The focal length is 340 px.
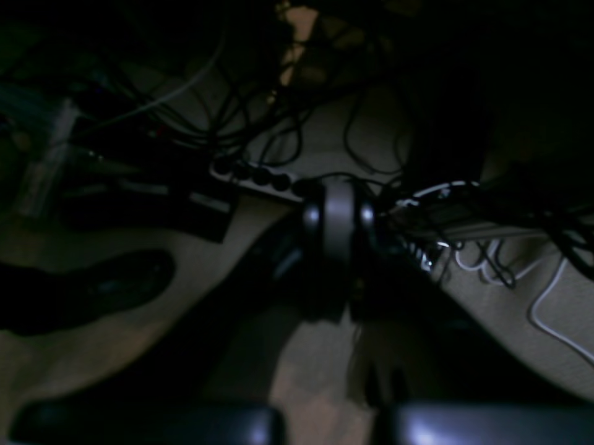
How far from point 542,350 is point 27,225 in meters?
0.96

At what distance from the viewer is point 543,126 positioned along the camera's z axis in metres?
0.50

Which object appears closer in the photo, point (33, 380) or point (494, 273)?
point (494, 273)

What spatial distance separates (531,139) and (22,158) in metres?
0.88

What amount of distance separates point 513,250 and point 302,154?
40.5 cm

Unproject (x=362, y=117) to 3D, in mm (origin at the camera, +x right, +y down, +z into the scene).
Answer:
(115, -181, 570)

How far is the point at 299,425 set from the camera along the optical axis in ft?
2.07

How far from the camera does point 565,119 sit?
493mm

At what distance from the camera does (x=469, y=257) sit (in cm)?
55.7

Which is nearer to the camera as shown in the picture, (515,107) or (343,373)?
(515,107)

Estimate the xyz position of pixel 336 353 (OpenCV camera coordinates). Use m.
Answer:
(0.076, 0.249, 0.632)

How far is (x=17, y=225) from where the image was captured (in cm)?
68.2

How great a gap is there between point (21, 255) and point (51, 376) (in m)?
0.24

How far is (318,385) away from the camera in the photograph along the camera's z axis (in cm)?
63.2

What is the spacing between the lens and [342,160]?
588 mm

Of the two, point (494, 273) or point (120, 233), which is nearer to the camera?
point (494, 273)

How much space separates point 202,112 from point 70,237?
1.127 feet

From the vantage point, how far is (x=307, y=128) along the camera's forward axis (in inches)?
23.40

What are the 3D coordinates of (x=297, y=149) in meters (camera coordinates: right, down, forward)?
(0.003, -0.129, 0.596)

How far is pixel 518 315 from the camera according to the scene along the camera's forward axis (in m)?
0.54

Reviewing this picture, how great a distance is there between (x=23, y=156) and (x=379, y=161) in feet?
2.11
